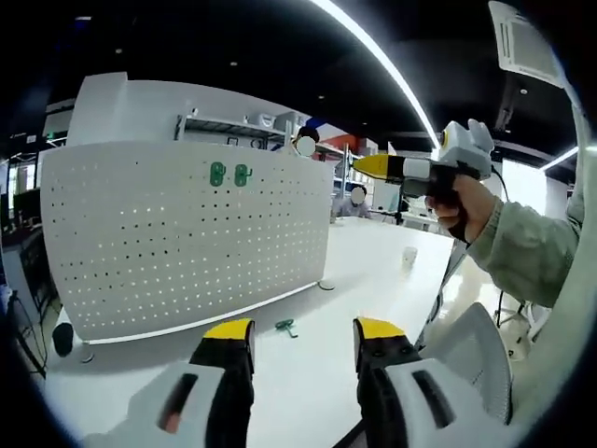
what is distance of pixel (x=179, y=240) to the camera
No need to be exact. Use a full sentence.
Pixel (x=179, y=240) appears at a camera distance of 30 centimeters.

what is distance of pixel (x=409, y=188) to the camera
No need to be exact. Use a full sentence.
Pixel (x=409, y=188) appears at a camera distance of 20 centimeters.

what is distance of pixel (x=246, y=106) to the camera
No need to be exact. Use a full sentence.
Pixel (x=246, y=106) appears at a camera distance of 270 centimeters.

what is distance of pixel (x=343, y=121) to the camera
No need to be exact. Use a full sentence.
Pixel (x=343, y=121) appears at a camera distance of 415 centimeters.

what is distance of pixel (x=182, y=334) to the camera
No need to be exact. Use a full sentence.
Pixel (x=182, y=334) appears at a camera distance of 31 centimeters.

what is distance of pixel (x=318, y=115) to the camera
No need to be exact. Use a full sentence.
Pixel (x=318, y=115) appears at a camera distance of 381 centimeters.

